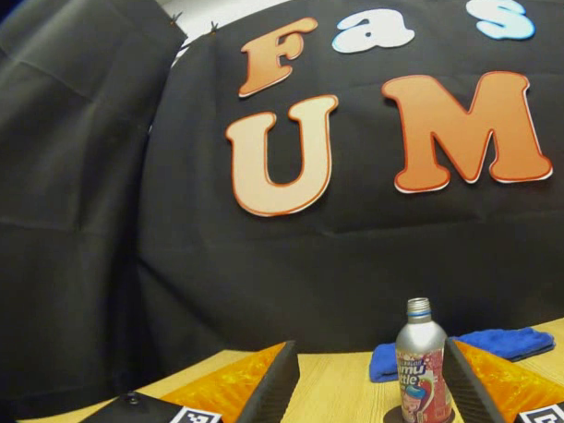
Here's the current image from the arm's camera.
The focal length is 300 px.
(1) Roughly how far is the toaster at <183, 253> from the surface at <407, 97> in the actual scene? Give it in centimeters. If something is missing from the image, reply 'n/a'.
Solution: n/a
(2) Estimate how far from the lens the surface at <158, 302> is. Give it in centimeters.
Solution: 75.8 centimetres
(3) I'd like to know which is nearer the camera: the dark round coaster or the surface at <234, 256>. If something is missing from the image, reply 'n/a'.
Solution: The dark round coaster
